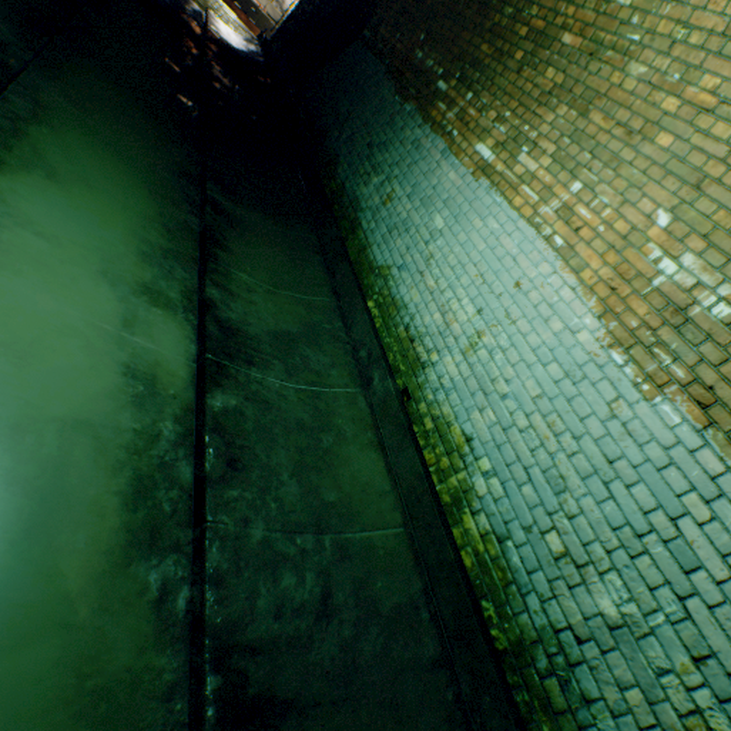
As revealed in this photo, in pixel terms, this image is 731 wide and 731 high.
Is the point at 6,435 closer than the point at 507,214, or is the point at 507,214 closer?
the point at 6,435

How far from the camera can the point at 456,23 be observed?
5545 mm

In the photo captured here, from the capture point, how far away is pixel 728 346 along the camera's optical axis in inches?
93.0

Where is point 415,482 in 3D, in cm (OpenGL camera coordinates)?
(37, -84, -331)

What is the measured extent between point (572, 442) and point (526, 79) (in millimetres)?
3558

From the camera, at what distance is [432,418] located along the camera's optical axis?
11.7 ft

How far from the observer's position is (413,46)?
20.5 feet

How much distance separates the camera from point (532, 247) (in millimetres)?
3546

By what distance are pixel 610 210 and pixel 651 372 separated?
1285 millimetres

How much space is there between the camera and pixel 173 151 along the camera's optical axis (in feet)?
17.0

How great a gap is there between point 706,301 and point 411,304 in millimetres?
2324

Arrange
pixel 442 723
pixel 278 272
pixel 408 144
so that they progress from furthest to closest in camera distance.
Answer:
pixel 408 144
pixel 278 272
pixel 442 723

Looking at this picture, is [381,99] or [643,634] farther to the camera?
[381,99]

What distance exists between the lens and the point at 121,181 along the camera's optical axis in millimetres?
4024

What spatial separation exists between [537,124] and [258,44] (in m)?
11.0

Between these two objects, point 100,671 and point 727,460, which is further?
point 727,460

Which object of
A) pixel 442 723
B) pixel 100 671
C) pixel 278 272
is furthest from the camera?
pixel 278 272

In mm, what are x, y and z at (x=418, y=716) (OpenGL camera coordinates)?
(278, -1801, -2371)

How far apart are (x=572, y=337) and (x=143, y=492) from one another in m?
2.75

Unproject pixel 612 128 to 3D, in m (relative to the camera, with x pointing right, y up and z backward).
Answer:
(1.88, 1.80, -3.34)

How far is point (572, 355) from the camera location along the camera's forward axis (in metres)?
2.98

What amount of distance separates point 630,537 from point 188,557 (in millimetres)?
2302

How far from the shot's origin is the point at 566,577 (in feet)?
8.22
